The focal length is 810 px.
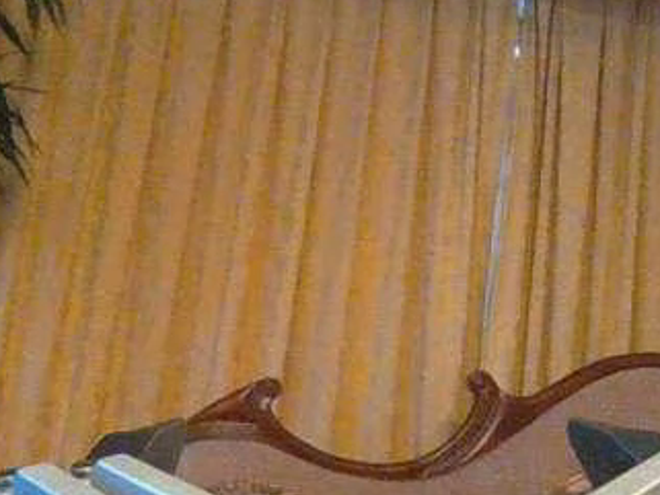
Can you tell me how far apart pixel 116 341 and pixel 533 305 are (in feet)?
4.473

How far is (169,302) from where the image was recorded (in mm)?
2571

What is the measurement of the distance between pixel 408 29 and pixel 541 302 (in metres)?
1.032

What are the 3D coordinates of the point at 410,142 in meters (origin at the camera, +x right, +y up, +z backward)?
(0.269, 0.351, -2.709)

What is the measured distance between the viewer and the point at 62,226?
8.388 ft

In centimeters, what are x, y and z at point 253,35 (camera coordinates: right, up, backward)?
(-25.3, 70.5, -269.3)

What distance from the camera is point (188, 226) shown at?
2601 mm

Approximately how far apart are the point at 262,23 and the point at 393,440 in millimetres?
1444

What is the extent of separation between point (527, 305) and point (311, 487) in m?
1.087

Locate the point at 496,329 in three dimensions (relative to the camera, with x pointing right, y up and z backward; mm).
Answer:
(551, -272, -2670)

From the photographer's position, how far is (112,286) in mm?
2556

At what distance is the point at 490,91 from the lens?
2754 mm

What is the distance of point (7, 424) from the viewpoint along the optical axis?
2.480m

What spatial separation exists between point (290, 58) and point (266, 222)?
561mm

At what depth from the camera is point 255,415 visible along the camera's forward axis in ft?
6.718

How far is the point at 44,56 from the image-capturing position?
8.546 feet

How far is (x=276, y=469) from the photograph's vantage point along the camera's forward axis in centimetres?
198.5

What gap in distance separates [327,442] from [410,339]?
1.393ft
